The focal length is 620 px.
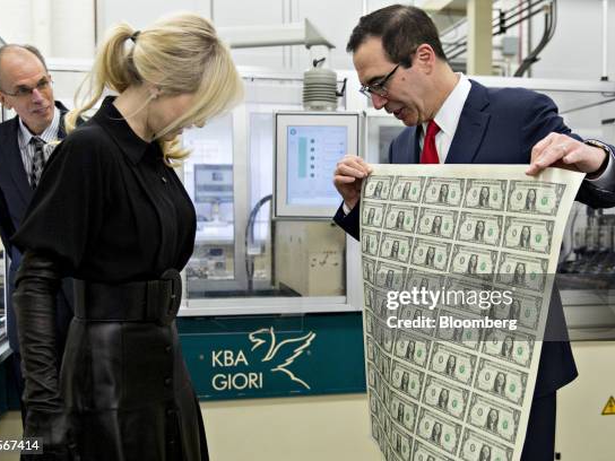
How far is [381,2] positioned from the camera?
3958 mm

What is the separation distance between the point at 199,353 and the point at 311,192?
0.74 m

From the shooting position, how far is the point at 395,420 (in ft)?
4.20

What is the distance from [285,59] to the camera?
4.11 metres

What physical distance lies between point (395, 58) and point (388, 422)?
2.60 feet

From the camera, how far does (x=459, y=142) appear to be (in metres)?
1.24

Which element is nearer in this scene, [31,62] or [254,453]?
[31,62]

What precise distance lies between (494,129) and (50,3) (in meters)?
3.25

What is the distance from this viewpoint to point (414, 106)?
1.36 meters

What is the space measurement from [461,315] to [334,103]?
140cm

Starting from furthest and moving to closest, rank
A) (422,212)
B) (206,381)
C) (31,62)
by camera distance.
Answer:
1. (206,381)
2. (31,62)
3. (422,212)

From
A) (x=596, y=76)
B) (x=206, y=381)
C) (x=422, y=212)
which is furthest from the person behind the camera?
(x=596, y=76)

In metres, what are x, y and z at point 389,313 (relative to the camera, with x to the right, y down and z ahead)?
(0.17, 0.17, 1.28)

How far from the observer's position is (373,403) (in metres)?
1.43

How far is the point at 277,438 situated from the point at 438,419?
4.41 ft

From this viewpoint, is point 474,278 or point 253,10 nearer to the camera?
point 474,278

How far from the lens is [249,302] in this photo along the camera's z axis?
238cm

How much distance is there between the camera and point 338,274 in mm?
2478

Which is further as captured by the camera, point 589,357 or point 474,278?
point 589,357

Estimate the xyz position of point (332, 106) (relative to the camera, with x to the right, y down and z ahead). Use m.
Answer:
(0.10, -0.48, 2.37)

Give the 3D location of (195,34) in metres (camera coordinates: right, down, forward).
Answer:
(-0.20, -0.36, 1.12)

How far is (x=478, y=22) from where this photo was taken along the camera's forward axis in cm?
301

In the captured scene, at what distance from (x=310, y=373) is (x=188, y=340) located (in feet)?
1.59
